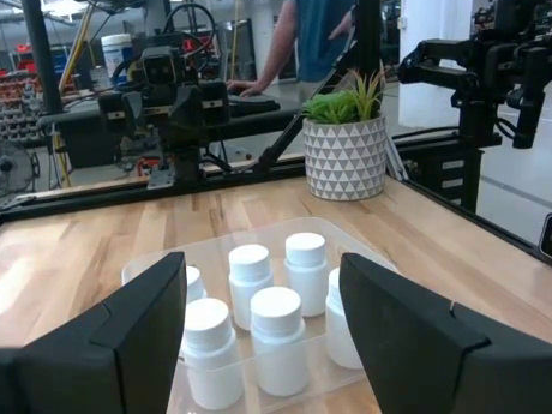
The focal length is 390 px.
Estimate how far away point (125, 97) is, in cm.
57.0
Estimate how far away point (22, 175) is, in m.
3.621
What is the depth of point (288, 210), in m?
0.607
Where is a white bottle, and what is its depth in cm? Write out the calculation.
Location: (277, 318)
Edge pixels: (252, 344), (302, 340)
Size in pixels = √((302 − 252)² + (344 − 340)²) = 50 px
Actual size ≈ 3.8 cm
Distance = focal length × actual size ÷ size in pixels = 390 × 3.8 ÷ 50 = 29.6 cm
